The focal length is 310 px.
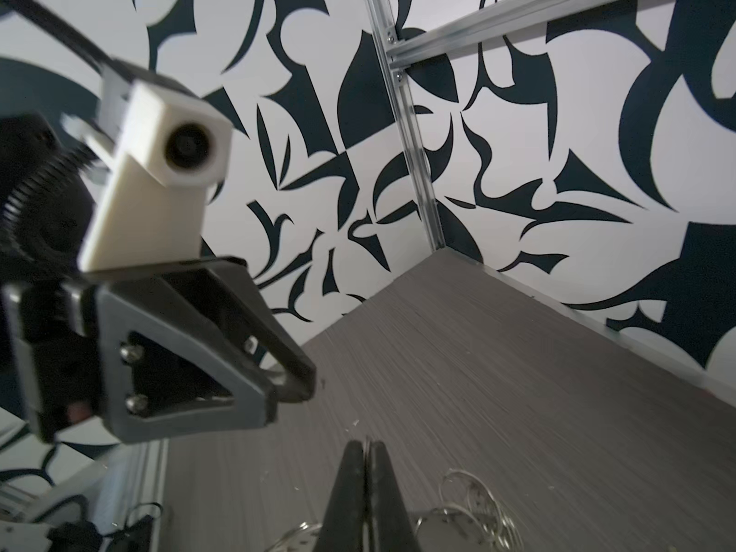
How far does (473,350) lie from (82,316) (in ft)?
1.640

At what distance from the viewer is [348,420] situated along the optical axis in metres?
0.502

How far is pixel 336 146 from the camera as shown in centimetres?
64.0

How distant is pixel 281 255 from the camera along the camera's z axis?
673 millimetres

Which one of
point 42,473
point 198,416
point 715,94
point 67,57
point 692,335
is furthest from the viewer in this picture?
point 42,473

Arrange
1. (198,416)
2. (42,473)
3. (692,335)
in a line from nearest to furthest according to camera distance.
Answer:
(198,416) < (692,335) < (42,473)

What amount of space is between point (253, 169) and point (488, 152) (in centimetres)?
42.8

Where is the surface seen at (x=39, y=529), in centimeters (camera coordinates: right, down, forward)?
(-36.8, 26.6, 34.5)

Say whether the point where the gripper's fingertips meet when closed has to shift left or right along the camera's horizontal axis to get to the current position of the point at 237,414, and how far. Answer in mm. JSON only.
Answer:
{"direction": "left", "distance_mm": 50}

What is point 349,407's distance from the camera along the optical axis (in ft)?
1.714

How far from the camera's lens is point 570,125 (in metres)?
0.391

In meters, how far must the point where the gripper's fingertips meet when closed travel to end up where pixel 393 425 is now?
0.410

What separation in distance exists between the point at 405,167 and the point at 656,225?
0.480m

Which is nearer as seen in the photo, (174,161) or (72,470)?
(174,161)

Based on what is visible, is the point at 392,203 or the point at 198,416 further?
the point at 392,203

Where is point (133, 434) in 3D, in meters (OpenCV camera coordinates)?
(-0.100, 0.063, 0.132)

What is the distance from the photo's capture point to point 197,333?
0.120m

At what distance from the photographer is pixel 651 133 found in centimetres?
32.3

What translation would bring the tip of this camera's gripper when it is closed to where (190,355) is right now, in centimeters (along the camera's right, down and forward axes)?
(-6.8, -2.3, 2.5)

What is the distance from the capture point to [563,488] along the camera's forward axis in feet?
1.109

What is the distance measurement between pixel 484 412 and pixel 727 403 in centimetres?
26.6

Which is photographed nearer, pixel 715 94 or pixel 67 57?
pixel 715 94

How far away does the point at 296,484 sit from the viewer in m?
0.456

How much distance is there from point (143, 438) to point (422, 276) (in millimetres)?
629

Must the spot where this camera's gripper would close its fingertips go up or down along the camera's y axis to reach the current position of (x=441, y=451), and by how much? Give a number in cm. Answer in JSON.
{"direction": "down", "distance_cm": 17.2}

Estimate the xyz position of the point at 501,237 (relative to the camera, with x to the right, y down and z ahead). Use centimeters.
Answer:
(26.4, -7.1, 60.9)

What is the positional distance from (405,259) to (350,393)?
0.389 meters
